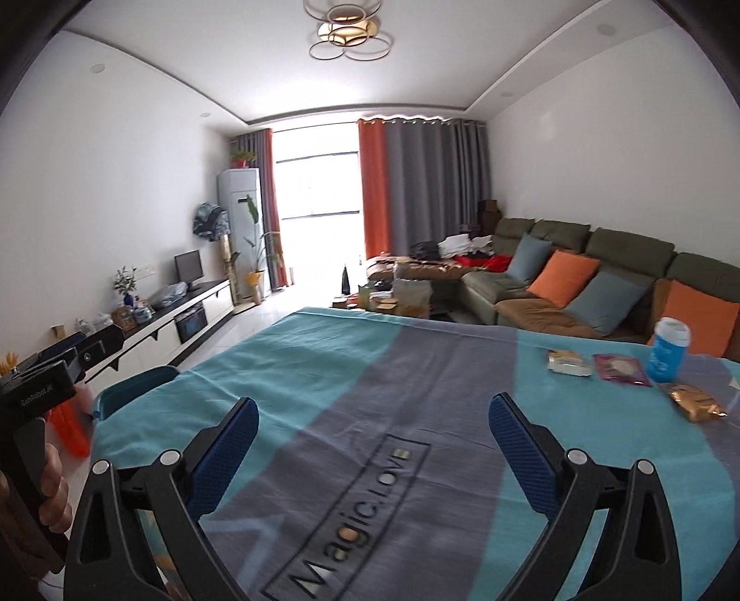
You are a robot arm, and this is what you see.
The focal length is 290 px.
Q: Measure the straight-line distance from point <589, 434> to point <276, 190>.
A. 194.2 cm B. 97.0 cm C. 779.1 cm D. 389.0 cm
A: D
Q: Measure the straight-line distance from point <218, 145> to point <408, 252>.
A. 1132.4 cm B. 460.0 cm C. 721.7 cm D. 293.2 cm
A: D
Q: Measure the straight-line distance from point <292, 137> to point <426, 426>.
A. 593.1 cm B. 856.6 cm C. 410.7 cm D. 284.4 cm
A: C
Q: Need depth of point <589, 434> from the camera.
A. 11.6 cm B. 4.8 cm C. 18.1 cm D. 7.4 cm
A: C
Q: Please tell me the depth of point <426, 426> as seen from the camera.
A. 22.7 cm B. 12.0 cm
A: A
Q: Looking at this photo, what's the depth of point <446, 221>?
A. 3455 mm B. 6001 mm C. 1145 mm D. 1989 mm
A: A
